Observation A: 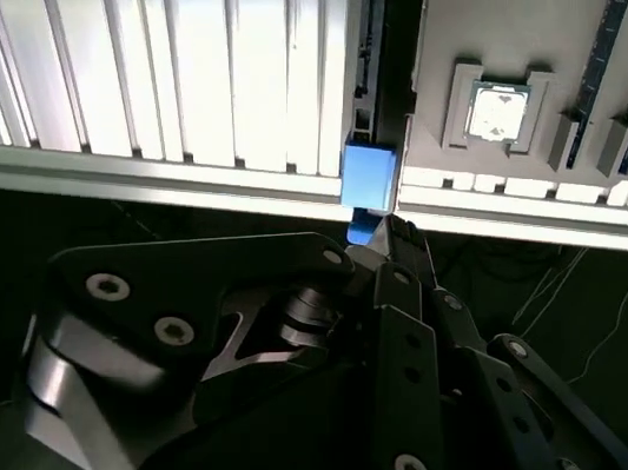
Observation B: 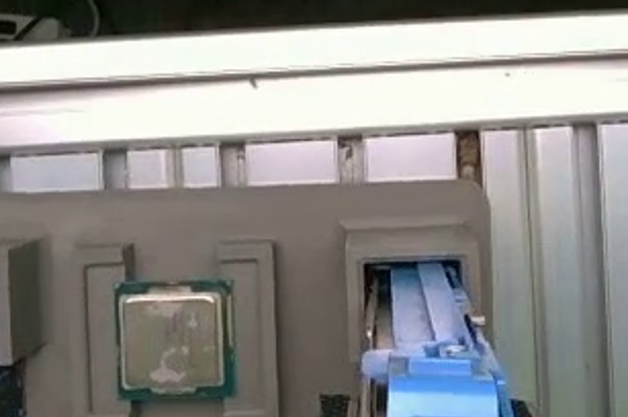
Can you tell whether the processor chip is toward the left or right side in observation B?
Left
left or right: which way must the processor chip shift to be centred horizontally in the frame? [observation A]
Left
